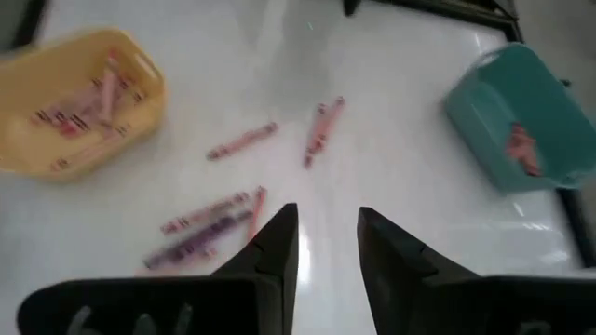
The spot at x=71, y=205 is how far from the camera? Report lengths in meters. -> 0.293
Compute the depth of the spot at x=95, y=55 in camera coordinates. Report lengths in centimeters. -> 31.0
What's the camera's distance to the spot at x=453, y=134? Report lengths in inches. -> 17.7
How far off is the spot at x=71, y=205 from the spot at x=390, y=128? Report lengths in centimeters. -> 38.6
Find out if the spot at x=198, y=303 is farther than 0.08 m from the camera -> No
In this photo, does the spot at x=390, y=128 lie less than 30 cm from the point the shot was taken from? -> No
